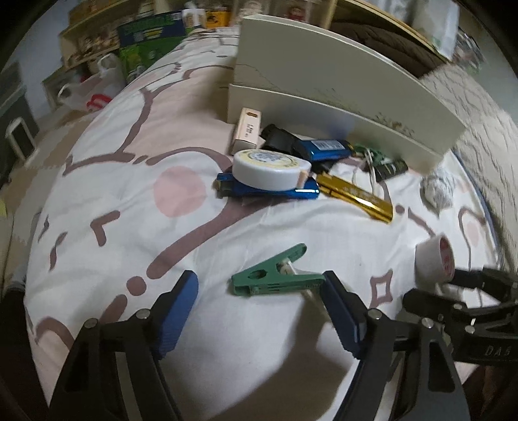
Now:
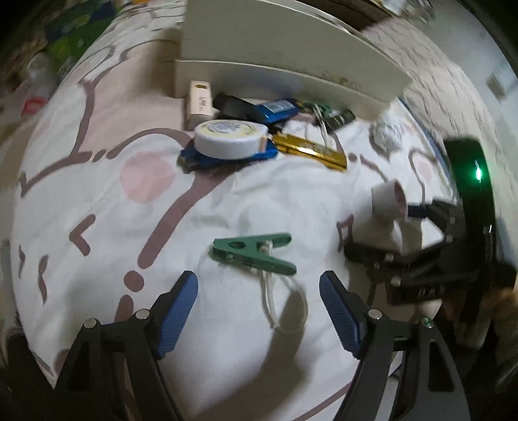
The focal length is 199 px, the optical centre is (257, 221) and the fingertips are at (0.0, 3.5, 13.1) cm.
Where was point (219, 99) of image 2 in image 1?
[269, 130]
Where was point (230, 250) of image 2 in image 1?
[250, 283]
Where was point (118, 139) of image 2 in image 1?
[162, 149]
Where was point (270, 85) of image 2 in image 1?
[323, 124]
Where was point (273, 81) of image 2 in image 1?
[326, 119]
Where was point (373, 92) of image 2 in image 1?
[426, 140]
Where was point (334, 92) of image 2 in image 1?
[387, 137]
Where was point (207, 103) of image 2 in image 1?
[254, 132]
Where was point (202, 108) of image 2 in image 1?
[248, 135]
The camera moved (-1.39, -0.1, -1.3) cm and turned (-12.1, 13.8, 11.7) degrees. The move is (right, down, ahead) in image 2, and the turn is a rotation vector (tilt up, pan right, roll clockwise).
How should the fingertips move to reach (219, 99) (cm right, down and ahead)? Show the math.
Match in image 1: (269, 130)
Lens distortion: too large to triangulate
Depth ≈ 16.6 cm
Right of the camera ≈ -3.7 cm
Down from the camera ≈ -12.0 cm
From the fingertips = (right, down, depth) - fingertips = (-3.7, -12.0, 16.6) - (0.0, 3.5, 13.1) = (-3.7, -15.5, 3.5) cm
Between the fingers? no
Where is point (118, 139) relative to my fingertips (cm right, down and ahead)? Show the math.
Match in image 1: (162, 149)
Lens distortion: too large to triangulate
Depth ≈ 12.7 cm
Right of the camera ≈ -11.6 cm
Down from the camera ≈ -7.0 cm
From the fingertips = (right, down, depth) - fingertips = (-11.6, -7.0, 12.7) - (0.0, 3.5, 13.1) = (-11.6, -10.5, -0.4) cm
Between the fingers? no
